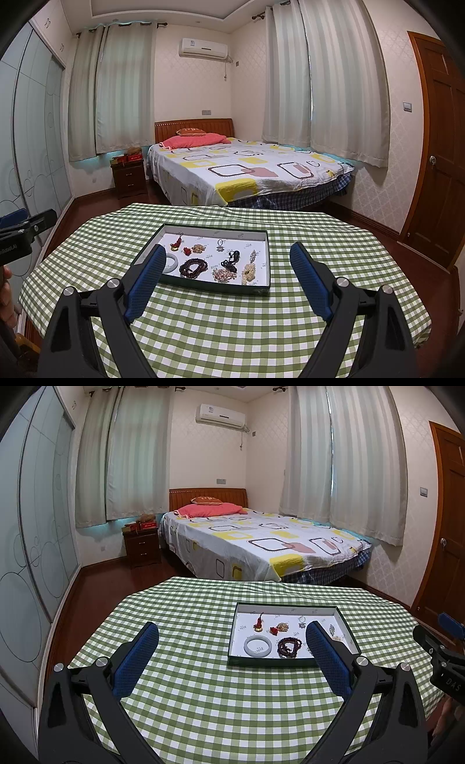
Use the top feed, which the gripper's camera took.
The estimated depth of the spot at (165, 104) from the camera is 235.4 centimeters.
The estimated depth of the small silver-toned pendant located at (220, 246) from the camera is 49.2 centimeters.
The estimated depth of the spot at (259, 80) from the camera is 218.4 centimeters.
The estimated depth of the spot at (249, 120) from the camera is 263.1 centimeters.
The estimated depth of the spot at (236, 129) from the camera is 299.0 centimeters.
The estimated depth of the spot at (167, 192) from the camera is 158.3 centimeters.
